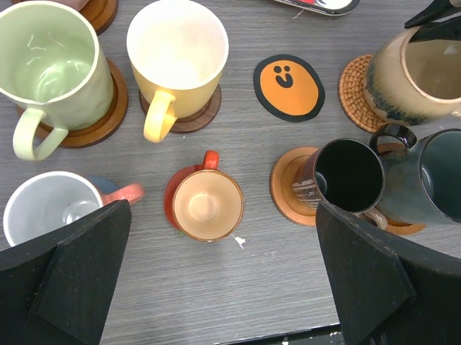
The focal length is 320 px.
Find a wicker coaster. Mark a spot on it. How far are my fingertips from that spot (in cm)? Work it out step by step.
Where the fingertips would meet: at (221, 207), depth ≈ 14.9 cm
Wicker coaster: at (358, 109), depth ≈ 39.0 cm
Forward = object depth - fingertip depth = 39.0 - 14.9 = 24.1 cm
Right of the fingertips ≈ 16.2 cm
Down from the fingertips ≈ -8.9 cm
Total distance = sqrt(forward^2 + right^2 + down^2) = sqrt(24.1^2 + 16.2^2 + (-8.9)^2) = 30.4 cm
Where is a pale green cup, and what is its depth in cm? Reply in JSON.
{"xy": [44, 64], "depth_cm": 30.5}
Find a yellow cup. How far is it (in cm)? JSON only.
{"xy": [176, 41], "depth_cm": 28.8}
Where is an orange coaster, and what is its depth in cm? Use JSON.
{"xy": [100, 8], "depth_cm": 35.1}
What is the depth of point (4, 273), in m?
0.066
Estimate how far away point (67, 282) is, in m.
0.091
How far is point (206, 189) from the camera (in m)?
0.287
